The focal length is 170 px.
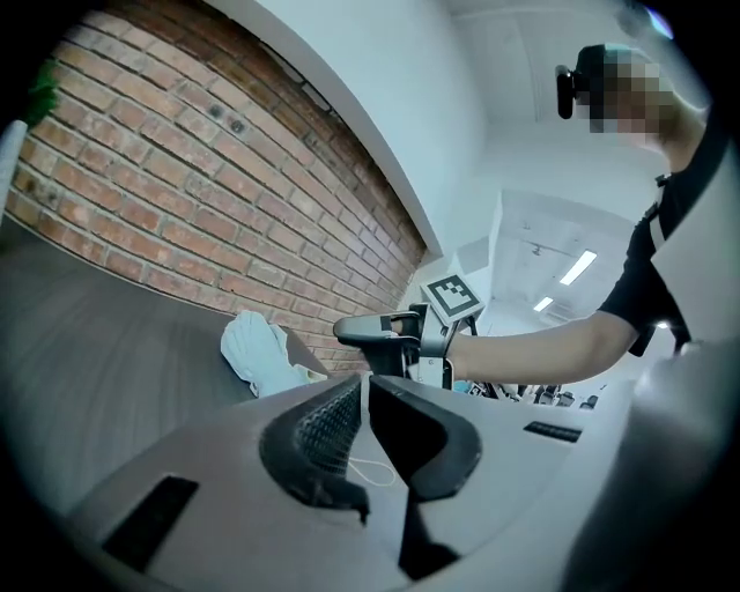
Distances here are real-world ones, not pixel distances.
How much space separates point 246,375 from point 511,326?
6955 mm

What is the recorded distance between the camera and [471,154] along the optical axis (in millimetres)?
969

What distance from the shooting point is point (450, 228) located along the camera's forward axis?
100.6cm

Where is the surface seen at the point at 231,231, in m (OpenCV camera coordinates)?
(-0.354, -0.159, 0.367)

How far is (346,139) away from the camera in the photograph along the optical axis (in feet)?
1.600

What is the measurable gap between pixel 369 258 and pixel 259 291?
1.544 ft

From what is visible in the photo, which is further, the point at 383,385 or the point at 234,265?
the point at 234,265

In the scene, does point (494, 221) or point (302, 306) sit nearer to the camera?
point (302, 306)

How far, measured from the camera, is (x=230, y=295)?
41.2 centimetres

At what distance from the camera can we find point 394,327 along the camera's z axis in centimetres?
20.3

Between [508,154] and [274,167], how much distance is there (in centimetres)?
186.3

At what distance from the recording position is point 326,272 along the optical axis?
2.076ft

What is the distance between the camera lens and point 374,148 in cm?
49.2

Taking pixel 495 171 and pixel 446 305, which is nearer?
pixel 446 305

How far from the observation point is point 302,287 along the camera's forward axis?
0.579 m

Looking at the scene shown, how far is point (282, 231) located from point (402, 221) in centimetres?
61.1

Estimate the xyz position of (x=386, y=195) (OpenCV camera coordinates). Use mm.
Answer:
(78, -437, 719)

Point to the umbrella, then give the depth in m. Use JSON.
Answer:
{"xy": [257, 354], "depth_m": 0.239}
